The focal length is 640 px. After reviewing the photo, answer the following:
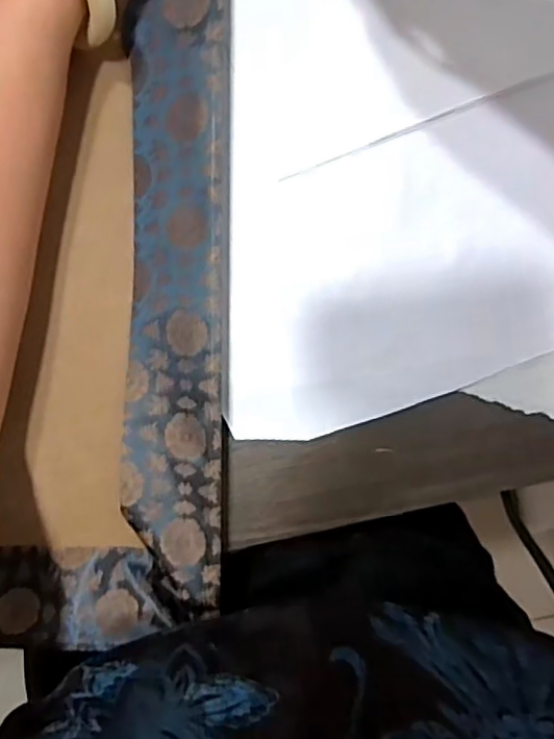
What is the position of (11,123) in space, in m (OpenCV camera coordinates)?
(-0.118, -0.109, 0.262)

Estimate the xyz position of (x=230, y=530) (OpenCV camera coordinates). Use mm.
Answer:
(-30, 88, 357)

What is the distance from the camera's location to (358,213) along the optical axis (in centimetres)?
35.3

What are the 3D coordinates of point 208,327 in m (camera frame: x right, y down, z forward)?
(-0.038, -0.022, 0.319)

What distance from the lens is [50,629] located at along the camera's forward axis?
12.84 inches

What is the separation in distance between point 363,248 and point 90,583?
0.234 meters

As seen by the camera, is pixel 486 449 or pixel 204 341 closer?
pixel 204 341

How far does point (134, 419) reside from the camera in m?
0.329

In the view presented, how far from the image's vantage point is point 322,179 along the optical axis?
0.351 m

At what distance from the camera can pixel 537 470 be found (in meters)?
0.374

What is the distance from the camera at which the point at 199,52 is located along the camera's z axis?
0.305m

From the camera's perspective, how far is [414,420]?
1.180 feet

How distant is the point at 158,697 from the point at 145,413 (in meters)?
0.138

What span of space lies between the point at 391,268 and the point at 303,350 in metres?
0.064

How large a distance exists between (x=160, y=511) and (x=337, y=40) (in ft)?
0.866

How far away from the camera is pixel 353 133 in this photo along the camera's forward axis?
13.69 inches

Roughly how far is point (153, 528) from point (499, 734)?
0.565ft

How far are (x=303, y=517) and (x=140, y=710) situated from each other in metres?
0.150

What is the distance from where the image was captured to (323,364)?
0.358 m

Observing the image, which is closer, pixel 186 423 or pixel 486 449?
pixel 186 423
